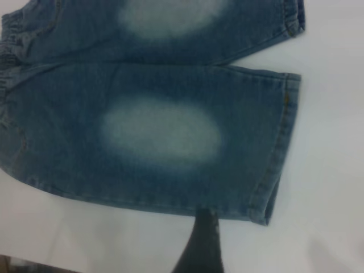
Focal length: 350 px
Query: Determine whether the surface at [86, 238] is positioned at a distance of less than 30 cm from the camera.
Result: No.
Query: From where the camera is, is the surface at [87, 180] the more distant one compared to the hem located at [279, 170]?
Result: Yes.
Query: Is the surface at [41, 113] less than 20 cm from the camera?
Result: No.
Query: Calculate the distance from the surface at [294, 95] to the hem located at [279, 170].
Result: 9.7 cm.
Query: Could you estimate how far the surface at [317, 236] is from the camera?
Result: 38.2 cm.
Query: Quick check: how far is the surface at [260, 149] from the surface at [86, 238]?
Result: 25.9 cm.
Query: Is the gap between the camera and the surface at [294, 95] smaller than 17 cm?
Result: No.
